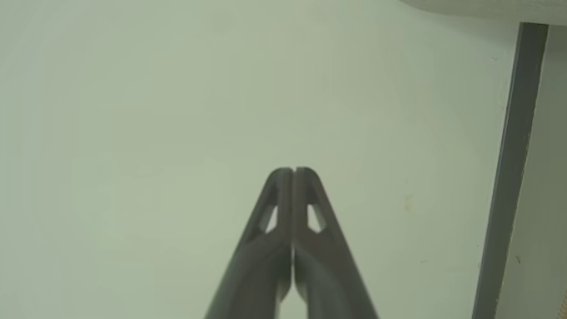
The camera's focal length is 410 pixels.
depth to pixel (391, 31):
0.578 metres
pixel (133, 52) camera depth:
0.554 metres
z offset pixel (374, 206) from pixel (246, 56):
0.120 metres
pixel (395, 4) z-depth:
0.563 metres
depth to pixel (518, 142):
0.664 metres
